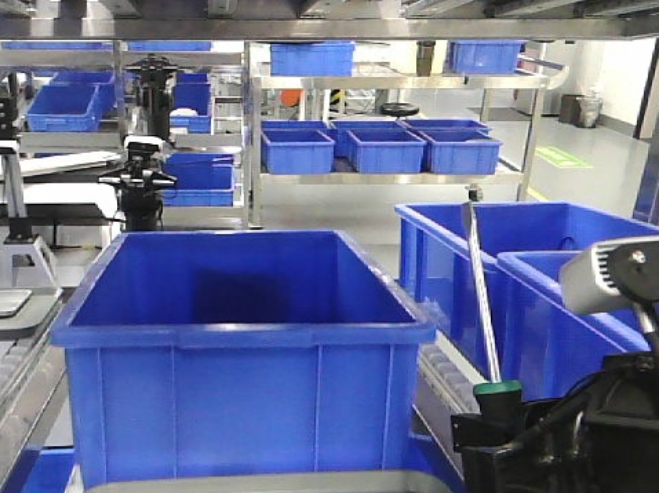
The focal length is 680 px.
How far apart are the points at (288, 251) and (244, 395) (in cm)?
45.0
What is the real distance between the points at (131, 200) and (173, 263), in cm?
53.1
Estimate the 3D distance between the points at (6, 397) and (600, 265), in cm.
82.4
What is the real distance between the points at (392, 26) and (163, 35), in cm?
37.5
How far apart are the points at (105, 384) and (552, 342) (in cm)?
47.6
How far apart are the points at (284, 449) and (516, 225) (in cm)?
88.3
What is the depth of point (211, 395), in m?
0.64
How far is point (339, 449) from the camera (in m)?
0.67
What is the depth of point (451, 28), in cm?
112.8
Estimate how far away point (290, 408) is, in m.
0.65
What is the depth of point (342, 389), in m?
0.65
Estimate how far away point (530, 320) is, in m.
0.79
